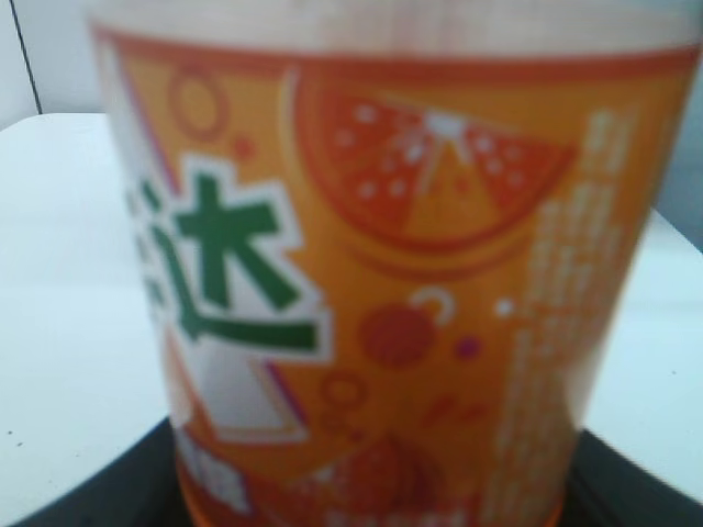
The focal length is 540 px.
(1) How far is the surface at (680, 324) from where the picture was taken? Use centimeters.
Solution: 27.8 cm
(2) What's the difference between how far the surface at (69, 276) is and how far the surface at (651, 449) is from the camera? Use centimeters.
Solution: 10.2 cm
(3) How far would I have to move to get from the surface at (23, 19) to the surface at (22, 226) in a straight line? Use centimeters.
Solution: 31.8 cm
(4) More than 120 cm between the camera and the surface at (73, 104)? (yes/no)
Solution: no
(5) What is the distance between the camera and the surface at (113, 209)? Use centimeters.
Solution: 39.0 cm
(6) Looking at this photo, is the surface at (22, 226) farther from the camera than the surface at (23, 19)? (yes/no)
Solution: no
